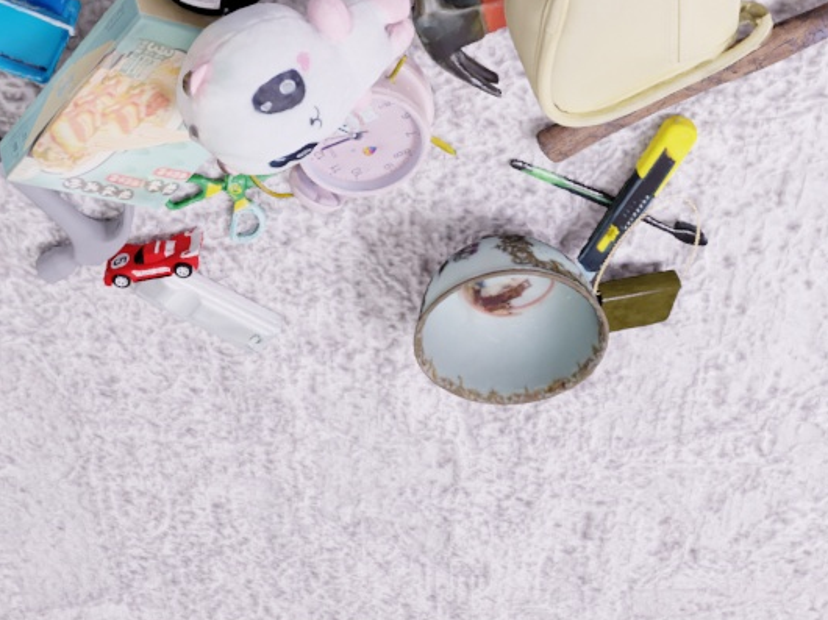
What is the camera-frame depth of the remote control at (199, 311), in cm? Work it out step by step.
Opposite edges: (155, 279), (270, 341)
True span parallel to the image plane ≈ 11.6 cm
Span in pixels = sqrt((270 - 155)^2 + (341 - 279)^2) = 131 px
Focal length ≈ 1430 px
Depth = focal length * true span / span in pixels = 1430 * 11.6 / 131 = 126.6 cm
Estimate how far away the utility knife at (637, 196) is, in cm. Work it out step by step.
Opposite edges: (688, 118), (585, 271)
True span parallel to the image plane ≈ 15.0 cm
Span in pixels = sqrt((688 - 585)^2 + (271 - 118)^2) = 184 px
Depth = focal length * true span / span in pixels = 1430 * 15.0 / 184 = 116.6 cm
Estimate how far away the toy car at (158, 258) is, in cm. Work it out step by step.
Opposite edges: (104, 272), (198, 251)
True span parallel to the image plane ≈ 8.2 cm
Span in pixels = sqrt((198 - 104)^2 + (272 - 251)^2) = 96 px
Depth = focal length * true span / span in pixels = 1430 * 8.2 / 96 = 122.1 cm
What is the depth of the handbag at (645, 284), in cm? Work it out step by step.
Opposite edges: (674, 220), (620, 330)
True span parallel to the image plane ≈ 10.2 cm
Span in pixels = sqrt((674 - 620)^2 + (330 - 220)^2) = 123 px
Depth = focal length * true span / span in pixels = 1430 * 10.2 / 123 = 118.6 cm
